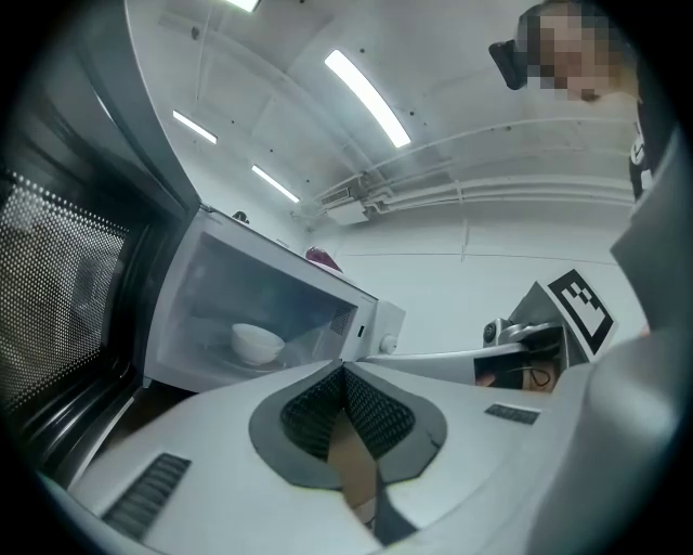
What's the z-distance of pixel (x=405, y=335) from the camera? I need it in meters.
1.89 m
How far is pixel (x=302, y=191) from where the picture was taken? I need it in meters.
3.70 m
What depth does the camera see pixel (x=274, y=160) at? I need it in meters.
3.01 m
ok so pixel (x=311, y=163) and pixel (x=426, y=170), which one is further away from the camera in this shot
pixel (x=311, y=163)
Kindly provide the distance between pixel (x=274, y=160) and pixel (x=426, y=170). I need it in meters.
3.12 m
